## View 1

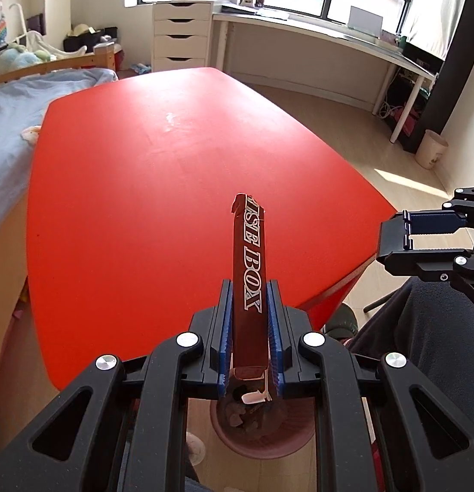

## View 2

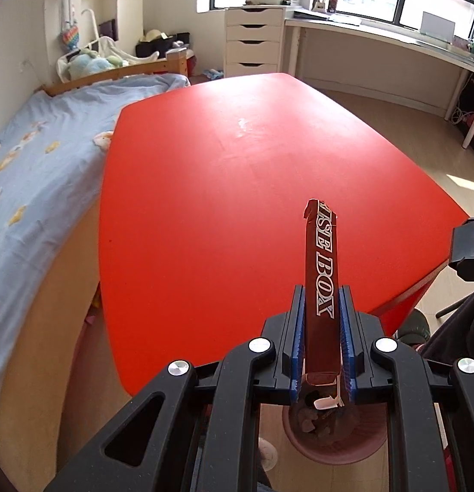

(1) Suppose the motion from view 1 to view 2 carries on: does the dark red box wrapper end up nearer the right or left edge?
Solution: right
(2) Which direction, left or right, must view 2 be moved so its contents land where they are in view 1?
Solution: left
